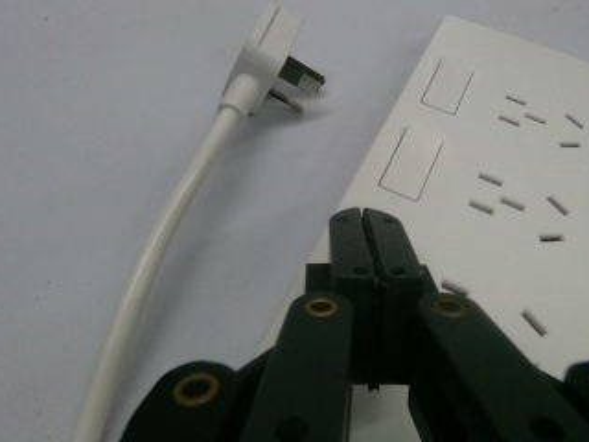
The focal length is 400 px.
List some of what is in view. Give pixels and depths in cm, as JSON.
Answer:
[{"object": "white plug", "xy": [265, 63], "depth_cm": 14.9}]

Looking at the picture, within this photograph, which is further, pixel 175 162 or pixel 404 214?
pixel 175 162

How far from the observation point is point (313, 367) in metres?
0.057

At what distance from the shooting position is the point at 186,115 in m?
0.175

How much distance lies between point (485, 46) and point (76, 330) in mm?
191

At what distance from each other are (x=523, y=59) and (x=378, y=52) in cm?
6.8

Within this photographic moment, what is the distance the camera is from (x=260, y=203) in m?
0.154

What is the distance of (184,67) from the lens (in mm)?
190

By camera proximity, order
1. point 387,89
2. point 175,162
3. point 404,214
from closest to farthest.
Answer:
point 404,214
point 175,162
point 387,89

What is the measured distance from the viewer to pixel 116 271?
0.454ft

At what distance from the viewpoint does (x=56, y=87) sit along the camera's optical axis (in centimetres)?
18.1

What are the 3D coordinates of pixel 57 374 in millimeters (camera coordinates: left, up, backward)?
(70, -46, -122)

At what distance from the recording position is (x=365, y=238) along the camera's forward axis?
9.3 centimetres

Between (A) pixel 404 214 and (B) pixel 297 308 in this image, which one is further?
(A) pixel 404 214

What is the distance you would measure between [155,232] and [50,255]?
46mm

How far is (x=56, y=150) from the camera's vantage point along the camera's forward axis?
164mm

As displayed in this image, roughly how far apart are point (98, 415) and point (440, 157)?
5.13 inches

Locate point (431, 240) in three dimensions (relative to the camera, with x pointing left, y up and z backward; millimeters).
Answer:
(-42, -6, -119)
